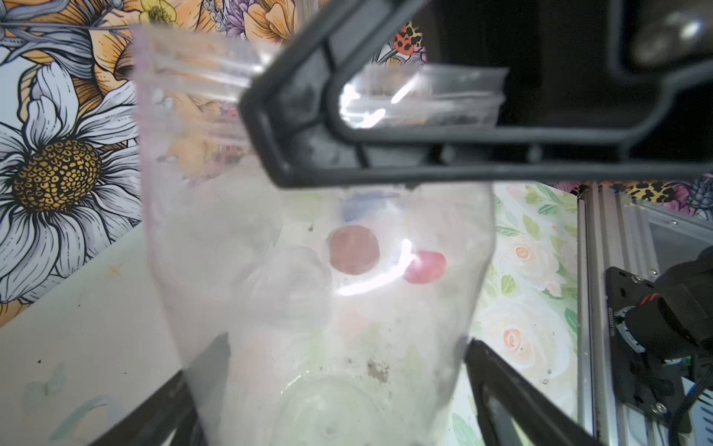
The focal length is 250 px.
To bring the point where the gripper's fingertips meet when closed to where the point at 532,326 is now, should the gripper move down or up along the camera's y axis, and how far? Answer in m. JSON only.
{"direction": "down", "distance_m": 0.099}

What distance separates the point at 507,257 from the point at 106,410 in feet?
1.950

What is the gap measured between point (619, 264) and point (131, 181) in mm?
843

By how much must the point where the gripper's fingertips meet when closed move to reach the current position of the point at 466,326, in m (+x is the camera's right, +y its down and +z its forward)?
(0.167, 0.096, 0.259)

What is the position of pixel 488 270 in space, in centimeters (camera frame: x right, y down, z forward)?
(23.3, 8.5, 41.5)

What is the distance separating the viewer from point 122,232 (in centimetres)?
45.1

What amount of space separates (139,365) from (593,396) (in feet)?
1.905

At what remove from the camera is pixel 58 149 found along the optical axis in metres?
0.339

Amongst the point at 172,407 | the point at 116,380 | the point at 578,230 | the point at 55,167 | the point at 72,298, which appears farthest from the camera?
the point at 578,230

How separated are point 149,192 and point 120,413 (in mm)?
299

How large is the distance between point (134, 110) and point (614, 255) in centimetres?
82.8

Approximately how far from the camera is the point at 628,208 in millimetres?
495

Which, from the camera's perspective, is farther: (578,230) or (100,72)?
(578,230)

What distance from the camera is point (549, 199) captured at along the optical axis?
51.7 centimetres

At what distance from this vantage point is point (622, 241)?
0.448m

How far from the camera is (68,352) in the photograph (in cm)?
33.1

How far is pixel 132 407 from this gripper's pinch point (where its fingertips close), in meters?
0.366

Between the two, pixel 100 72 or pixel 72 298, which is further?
pixel 72 298

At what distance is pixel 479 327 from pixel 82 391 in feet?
1.706

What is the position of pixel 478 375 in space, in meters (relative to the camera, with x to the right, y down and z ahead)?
(0.046, 0.053, 0.089)

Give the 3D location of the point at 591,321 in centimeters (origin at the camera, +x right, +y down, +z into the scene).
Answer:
(35.5, 14.5, 36.6)

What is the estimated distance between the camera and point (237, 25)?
1.615 ft

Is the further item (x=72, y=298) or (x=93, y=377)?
(x=72, y=298)

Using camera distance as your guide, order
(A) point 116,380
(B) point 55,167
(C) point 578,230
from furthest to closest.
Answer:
(C) point 578,230 > (B) point 55,167 > (A) point 116,380

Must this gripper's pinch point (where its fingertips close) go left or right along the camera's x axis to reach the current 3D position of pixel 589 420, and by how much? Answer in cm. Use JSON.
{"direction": "right", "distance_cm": 28.7}

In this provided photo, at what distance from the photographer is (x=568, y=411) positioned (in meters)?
0.303

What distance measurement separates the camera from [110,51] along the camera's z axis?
346 mm
